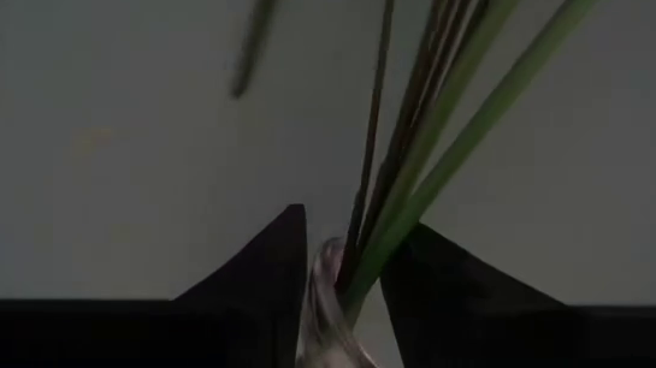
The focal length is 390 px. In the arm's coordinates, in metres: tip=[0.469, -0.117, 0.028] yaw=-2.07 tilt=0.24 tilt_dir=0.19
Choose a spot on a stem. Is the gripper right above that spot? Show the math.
Stem: at (580, 6)
Spot straight below the gripper: (349, 198)
Error right in the image ≈ 0.061 m
Error up in the image ≈ 0.059 m
Image right, in the arm's axes = (cos(yaw), sin(yaw)) = (cos(-2.07), sin(-2.07)) = (-0.479, -0.878)
Image up, in the arm's axes = (-sin(yaw), cos(yaw)) = (0.878, -0.479)
Move = error right × image right + error up × image up = 0.061 × (-0.479, -0.878) + 0.059 × (0.878, -0.479) = (0.023, -0.082) m
New position = tip + move = (0.469, -0.117) + (0.023, -0.082) = (0.492, -0.199) m
Length of the move = √(0.023² + (-0.082)²) = 0.085 m
Lined up (within 0.02 m)? 0.085 ≥ 0.02, so no
